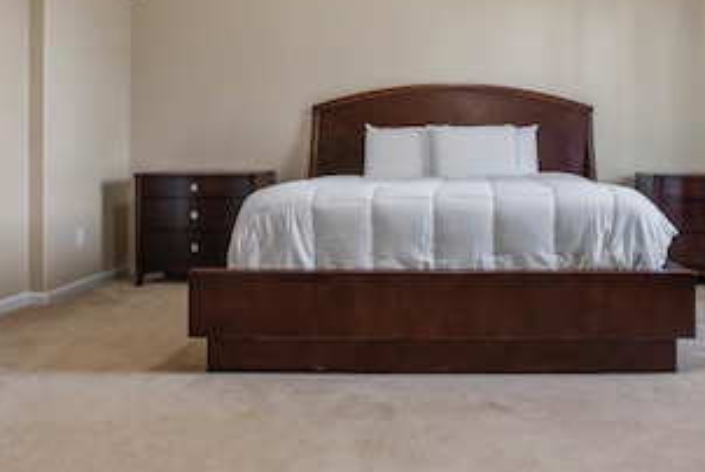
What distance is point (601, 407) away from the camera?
2.22 m

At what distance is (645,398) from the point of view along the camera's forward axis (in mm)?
2279

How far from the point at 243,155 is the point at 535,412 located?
3226 millimetres

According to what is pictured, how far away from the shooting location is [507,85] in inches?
179

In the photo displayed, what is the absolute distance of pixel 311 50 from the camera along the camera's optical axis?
475 cm

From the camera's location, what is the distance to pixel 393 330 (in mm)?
2646

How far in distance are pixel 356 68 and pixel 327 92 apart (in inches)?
10.0

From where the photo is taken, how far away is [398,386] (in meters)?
2.54

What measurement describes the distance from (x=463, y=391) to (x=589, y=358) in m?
0.52

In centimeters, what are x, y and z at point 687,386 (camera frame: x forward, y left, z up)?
(236, -120, -54)

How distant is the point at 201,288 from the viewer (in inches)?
108

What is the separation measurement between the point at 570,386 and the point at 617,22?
2989 mm

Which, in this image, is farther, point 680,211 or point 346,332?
point 680,211

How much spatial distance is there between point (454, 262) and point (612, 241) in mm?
633

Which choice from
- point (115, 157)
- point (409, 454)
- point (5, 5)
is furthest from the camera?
point (115, 157)

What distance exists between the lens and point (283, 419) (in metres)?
2.28

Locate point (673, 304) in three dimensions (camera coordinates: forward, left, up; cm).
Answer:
(244, -121, -26)

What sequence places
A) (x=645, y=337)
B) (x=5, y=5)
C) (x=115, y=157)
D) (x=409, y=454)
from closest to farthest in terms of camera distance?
(x=409, y=454) < (x=645, y=337) < (x=5, y=5) < (x=115, y=157)

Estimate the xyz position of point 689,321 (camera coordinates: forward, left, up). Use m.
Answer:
(2.44, -1.27, -0.32)

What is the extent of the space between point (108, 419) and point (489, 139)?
2.71 meters

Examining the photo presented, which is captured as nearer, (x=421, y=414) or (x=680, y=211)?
(x=421, y=414)

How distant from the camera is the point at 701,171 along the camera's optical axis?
14.3ft

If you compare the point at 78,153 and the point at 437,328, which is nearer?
the point at 437,328
